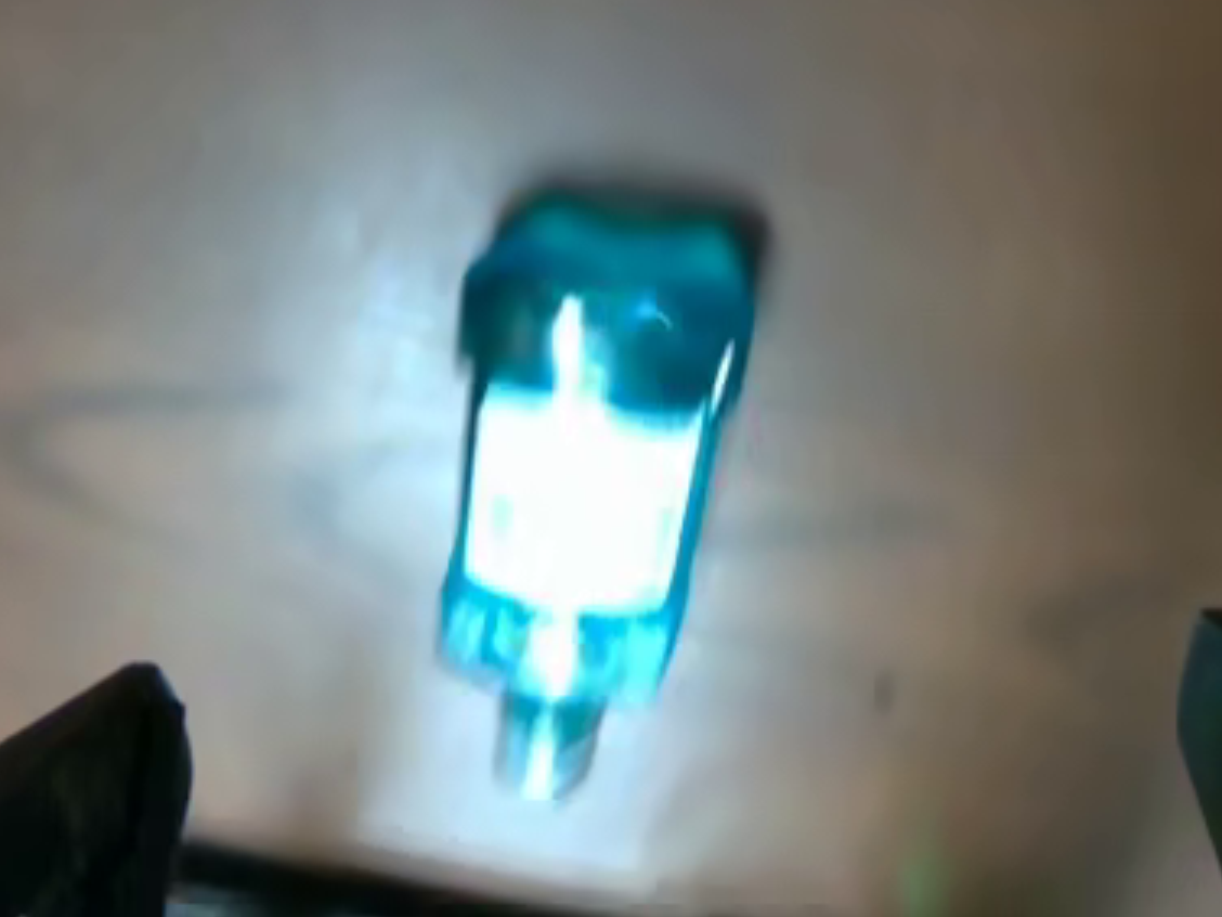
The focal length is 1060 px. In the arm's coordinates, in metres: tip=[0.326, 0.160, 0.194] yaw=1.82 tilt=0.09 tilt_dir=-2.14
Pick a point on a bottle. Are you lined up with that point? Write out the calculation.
Bottle: at (609, 291)
Where the gripper would land: (697, 202)
Error right in the image ~ -0.021 m
Error up in the image ~ -0.017 m
Image right, in the arm's axes = (cos(yaw), sin(yaw)) = (cos(1.82), sin(1.82)) = (-0.247, 0.969)
Image up, in the arm's axes = (-sin(yaw), cos(yaw)) = (-0.969, -0.247)
Move = error right * image right + error up * image up = -0.021 * (-0.247, 0.969) + (-0.017) * (-0.969, -0.247) = (0.022, -0.016) m
Goal = tip + move = (0.326, 0.160) + (0.022, -0.016) = (0.348, 0.144) m
Distance to move = sqrt(0.022**2 + (-0.016)**2) = 0.027 m
Lined up (within 0.02 m)? 0.027 >= 0.02, so no
